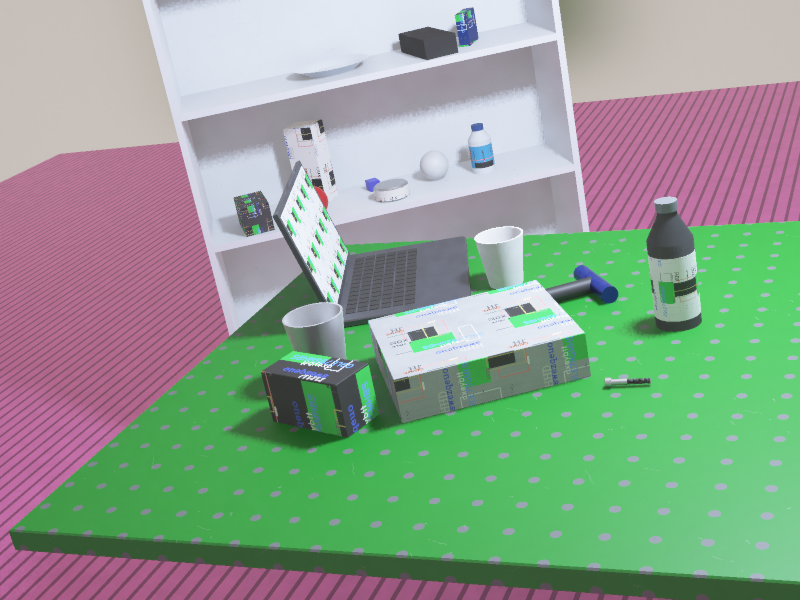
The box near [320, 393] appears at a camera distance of 1.45m.
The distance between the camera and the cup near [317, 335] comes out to 1.57m.
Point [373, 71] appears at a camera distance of 2.64m.
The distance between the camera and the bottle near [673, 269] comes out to 1.53m.
